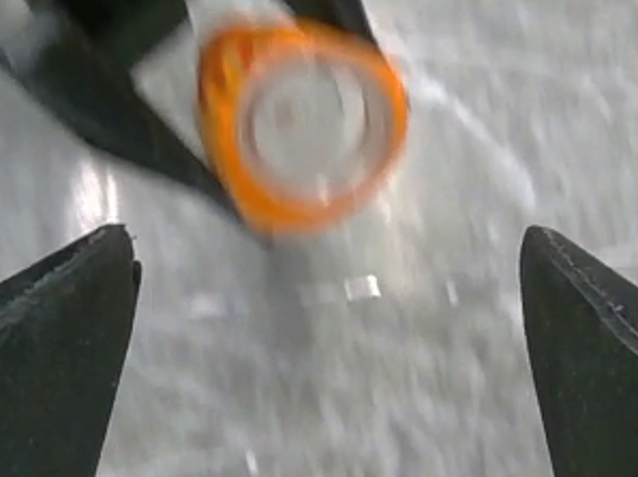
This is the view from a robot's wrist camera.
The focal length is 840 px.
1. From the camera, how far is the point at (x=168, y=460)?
0.468 m
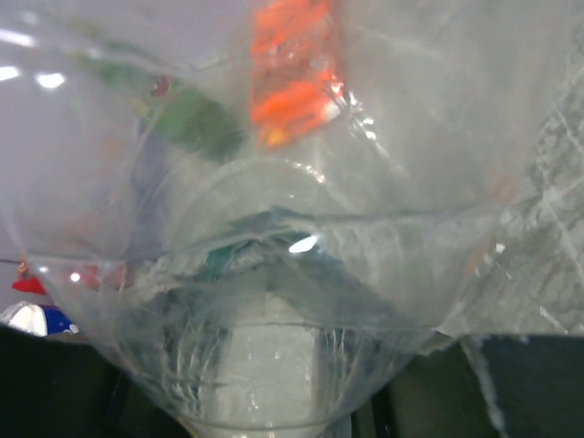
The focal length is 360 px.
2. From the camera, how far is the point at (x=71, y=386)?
0.031 m
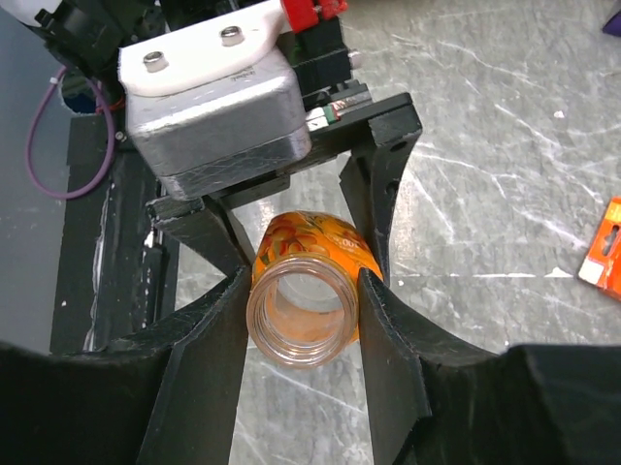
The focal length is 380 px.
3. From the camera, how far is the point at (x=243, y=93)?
0.091 m
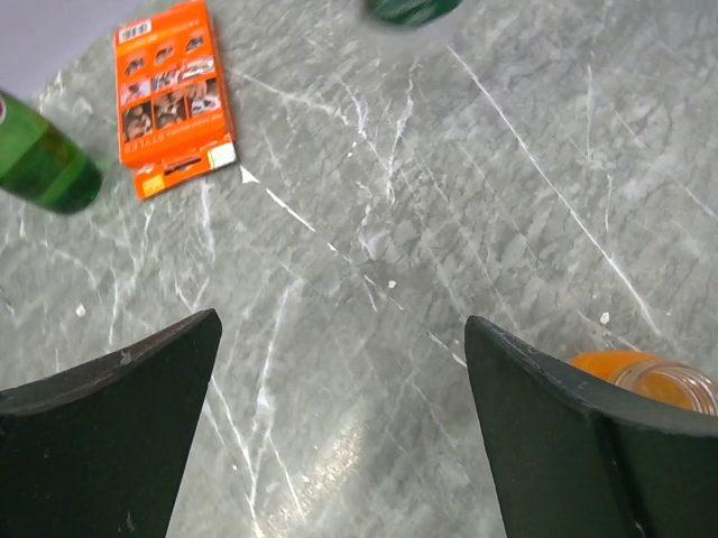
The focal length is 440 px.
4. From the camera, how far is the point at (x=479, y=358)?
0.131 m
